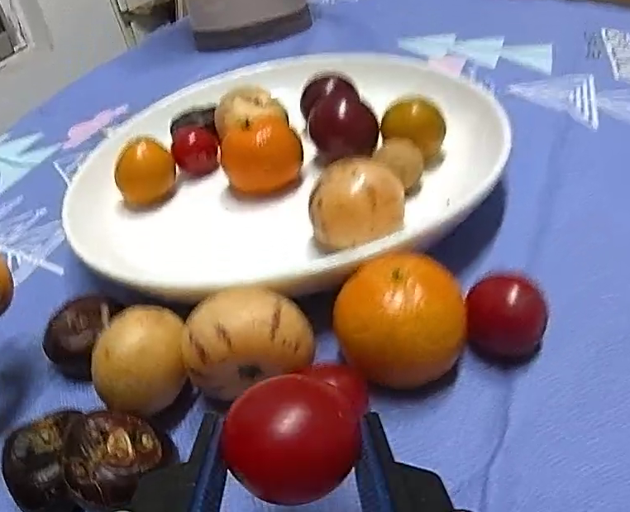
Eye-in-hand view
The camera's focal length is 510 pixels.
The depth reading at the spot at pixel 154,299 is 9.4 in.
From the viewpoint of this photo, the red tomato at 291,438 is 3.9 in away.
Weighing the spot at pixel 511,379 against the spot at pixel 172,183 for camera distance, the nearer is the spot at pixel 511,379.
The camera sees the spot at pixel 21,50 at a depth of 51.4 in.
